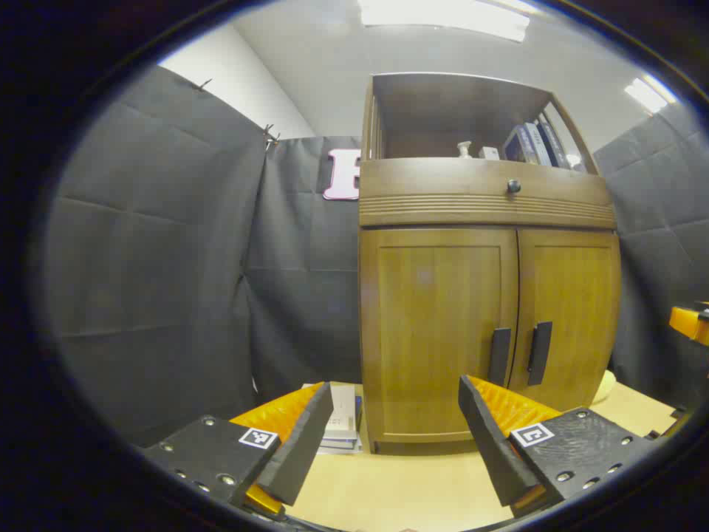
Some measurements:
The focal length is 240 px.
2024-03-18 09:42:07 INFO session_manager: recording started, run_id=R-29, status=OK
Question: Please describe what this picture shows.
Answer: The picture shows a wide-angle view of a wooden cabinet with two closed doors and an open upper shelf, set against dark fabric hangings, with black and orange gripper jaws in the foreground.

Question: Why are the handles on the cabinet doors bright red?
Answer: The handles on the cabinet doors are black, not bright red.

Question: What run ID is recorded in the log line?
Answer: The run ID is R-29.

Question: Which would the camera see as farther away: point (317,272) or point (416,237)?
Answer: Seen from the camera, of point (317,272) and point (416,237) the further one is point (317,272).

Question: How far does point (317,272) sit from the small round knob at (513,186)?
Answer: The distance separating the small round knob at (513,186) and point (317,272) is roughly 71.3 centimeters.

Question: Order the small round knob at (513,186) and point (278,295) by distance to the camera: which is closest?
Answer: From the camera's viewpoint, the closer of the small round knob at (513,186) and point (278,295) is the small round knob at (513,186).

